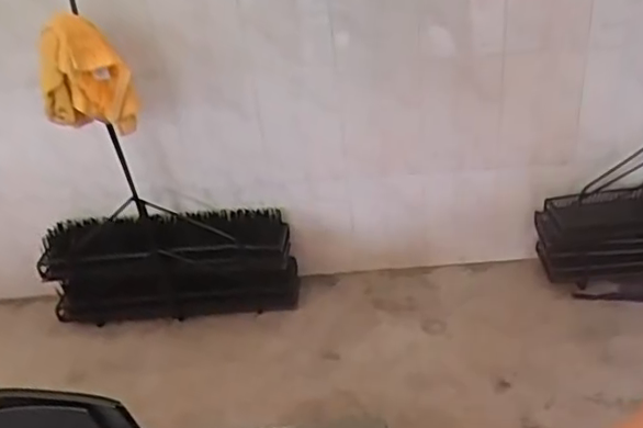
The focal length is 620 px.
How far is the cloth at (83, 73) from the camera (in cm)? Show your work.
Endpoints: (77, 15), (77, 127)
Actual size ~ 20.8 cm
Size in the image = 127 - 15 = 112 px
Depth = focal length * actual size / size in the image = 620 * 20.8 / 112 = 115.1 cm
